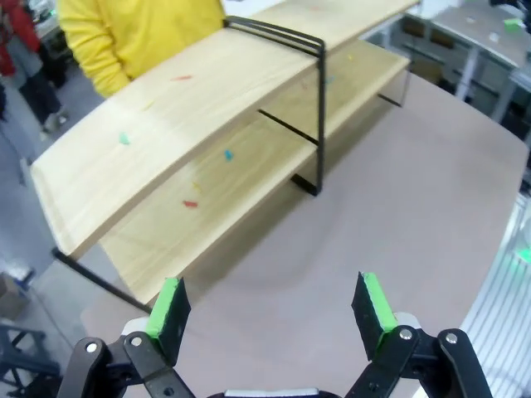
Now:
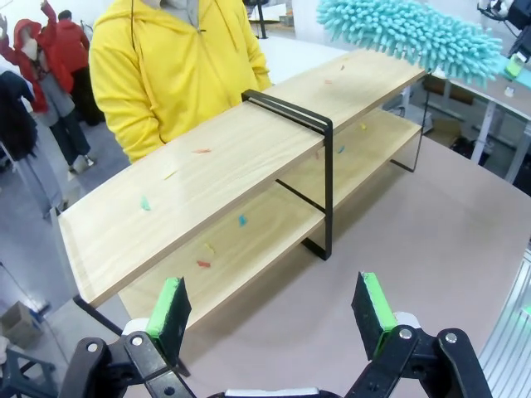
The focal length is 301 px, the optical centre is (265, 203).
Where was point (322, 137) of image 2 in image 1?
[315, 59]
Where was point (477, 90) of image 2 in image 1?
[461, 33]
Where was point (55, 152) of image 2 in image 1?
[26, 113]
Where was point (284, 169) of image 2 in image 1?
[277, 92]
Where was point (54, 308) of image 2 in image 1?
[38, 273]
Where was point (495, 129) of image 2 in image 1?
[477, 74]
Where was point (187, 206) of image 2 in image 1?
[171, 135]
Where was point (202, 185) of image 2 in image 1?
[186, 112]
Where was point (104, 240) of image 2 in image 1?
[81, 182]
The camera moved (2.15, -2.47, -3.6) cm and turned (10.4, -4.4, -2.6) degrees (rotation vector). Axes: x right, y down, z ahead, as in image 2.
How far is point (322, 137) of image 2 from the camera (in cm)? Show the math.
Same point in image 1: (315, 59)
Lens distortion: too large to triangulate
Estimated depth ≈ 44.1 cm
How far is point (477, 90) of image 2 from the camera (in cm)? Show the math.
Same point in image 1: (461, 33)
Lens distortion: too large to triangulate
Estimated depth ≈ 129.5 cm
